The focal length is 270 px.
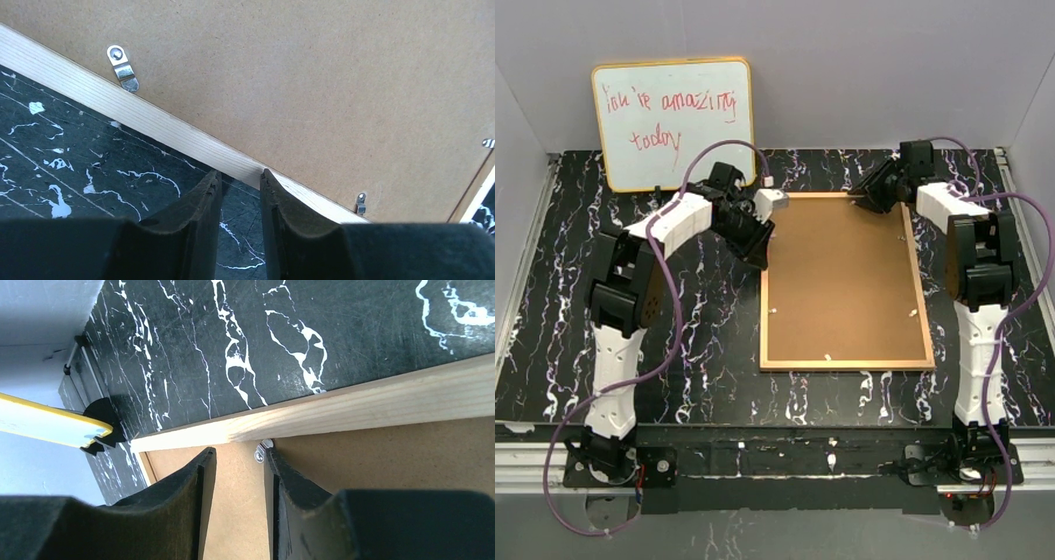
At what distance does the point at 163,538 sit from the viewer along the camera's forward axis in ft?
0.207

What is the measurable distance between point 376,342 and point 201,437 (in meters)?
0.133

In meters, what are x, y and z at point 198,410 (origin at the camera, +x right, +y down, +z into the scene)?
(-0.039, -0.008, 0.217)

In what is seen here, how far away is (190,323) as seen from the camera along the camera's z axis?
7.41 inches

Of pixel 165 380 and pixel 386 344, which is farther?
pixel 165 380

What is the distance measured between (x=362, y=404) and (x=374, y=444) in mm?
18

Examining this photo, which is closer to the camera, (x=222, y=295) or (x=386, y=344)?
(x=386, y=344)

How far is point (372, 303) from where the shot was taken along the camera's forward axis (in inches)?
3.91

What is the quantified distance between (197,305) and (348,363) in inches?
4.33

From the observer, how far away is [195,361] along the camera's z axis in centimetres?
19.9

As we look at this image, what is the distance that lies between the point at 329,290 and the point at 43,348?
1.513ft

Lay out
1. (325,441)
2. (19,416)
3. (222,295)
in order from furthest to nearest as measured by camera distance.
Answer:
(19,416) > (222,295) > (325,441)

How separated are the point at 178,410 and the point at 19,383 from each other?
1.738 feet

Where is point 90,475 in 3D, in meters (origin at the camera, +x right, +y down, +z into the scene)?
(-0.448, 0.157, 0.765)

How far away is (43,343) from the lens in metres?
0.394

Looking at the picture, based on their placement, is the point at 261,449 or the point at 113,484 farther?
the point at 113,484

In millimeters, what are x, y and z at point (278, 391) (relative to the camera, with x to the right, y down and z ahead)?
(17, -16, 148)

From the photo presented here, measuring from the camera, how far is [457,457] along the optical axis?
0.088m

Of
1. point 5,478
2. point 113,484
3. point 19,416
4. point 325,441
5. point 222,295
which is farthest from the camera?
point 5,478

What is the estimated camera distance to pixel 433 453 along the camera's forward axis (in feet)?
0.304

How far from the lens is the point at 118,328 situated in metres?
0.286

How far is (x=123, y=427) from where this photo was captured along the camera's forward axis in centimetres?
38.1
